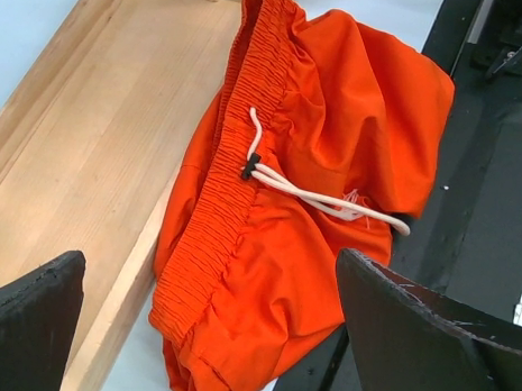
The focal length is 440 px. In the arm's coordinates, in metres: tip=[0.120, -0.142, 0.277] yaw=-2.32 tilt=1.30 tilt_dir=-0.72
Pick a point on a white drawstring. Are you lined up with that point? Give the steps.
White drawstring: pixel (349, 211)
Spot straight below the gripper: (250, 340)
Offset right in the picture ≈ 0.090 m
Offset up in the picture ≈ 0.106 m
Picture right, in the arm's axes = (cos(yaw), sin(yaw)) = (cos(-2.32), sin(-2.32)) = (-0.681, -0.732)
Picture up, in the arm's axes = (-sin(yaw), cos(yaw)) = (0.732, -0.681)
Move = offset right × picture right + offset up × picture up = 0.090 × (-0.681, -0.732) + 0.106 × (0.732, -0.681) = (0.016, -0.138) m
Target = tip + move = (0.120, -0.142) + (0.016, -0.138) = (0.136, -0.280) m
Length of the move = √(0.016² + (-0.138)²) = 0.139 m
Lined up (within 0.02 m)? 0.139 ≥ 0.02, so no
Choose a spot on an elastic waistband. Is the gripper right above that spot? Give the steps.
Elastic waistband: pixel (259, 60)
Spot straight below the gripper: (250, 340)
Offset right in the picture ≈ 0.021 m
Offset up in the picture ≈ 0.238 m
Picture right, in the arm's axes = (cos(yaw), sin(yaw)) = (cos(-2.32), sin(-2.32)) = (-0.681, -0.732)
Picture up, in the arm's axes = (-sin(yaw), cos(yaw)) = (0.732, -0.681)
Move = offset right × picture right + offset up × picture up = 0.021 × (-0.681, -0.732) + 0.238 × (0.732, -0.681) = (0.160, -0.177) m
Target = tip + move = (0.120, -0.142) + (0.160, -0.177) = (0.280, -0.319) m
Length of the move = √(0.160² + (-0.177)²) = 0.239 m
Lined up (within 0.02 m)? 0.239 ≥ 0.02, so no
